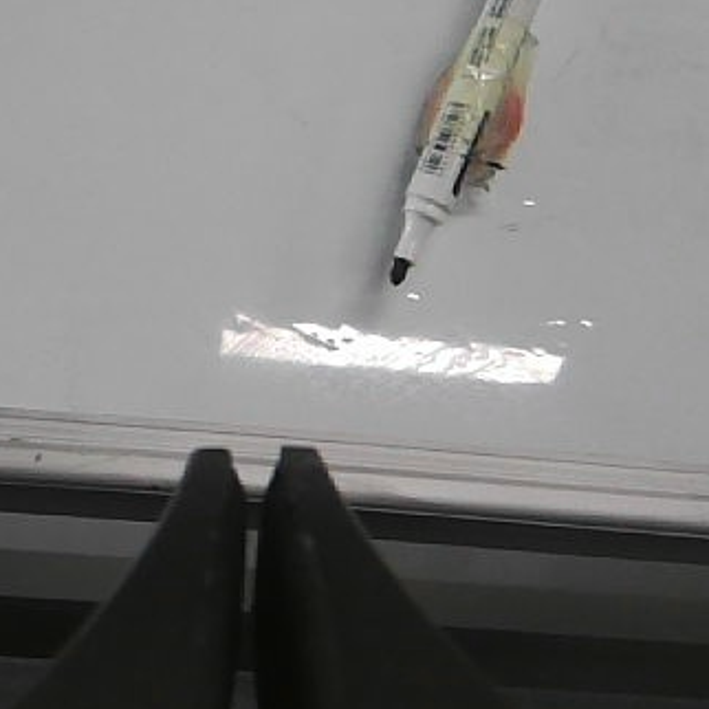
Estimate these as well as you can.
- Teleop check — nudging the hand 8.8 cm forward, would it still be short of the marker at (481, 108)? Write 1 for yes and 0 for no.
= 1
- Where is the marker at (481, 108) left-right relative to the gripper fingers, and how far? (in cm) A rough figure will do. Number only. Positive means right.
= +7
